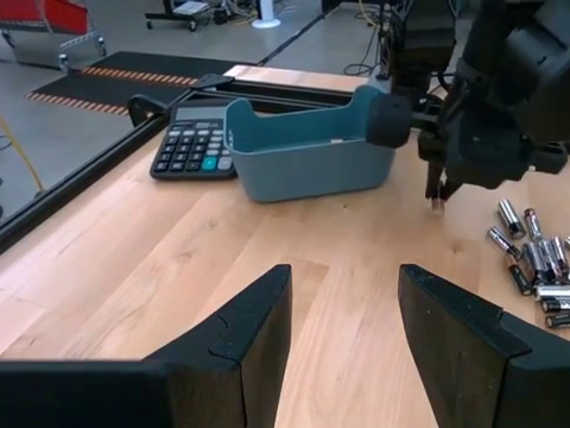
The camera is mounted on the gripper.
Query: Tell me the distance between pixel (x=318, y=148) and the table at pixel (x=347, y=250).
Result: 112 millimeters
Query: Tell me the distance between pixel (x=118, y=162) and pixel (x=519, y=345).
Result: 588 millimeters
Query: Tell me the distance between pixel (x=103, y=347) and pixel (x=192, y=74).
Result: 3284 millimeters
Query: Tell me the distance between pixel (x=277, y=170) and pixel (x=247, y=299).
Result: 349 millimeters
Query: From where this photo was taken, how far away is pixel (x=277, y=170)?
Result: 426 millimeters
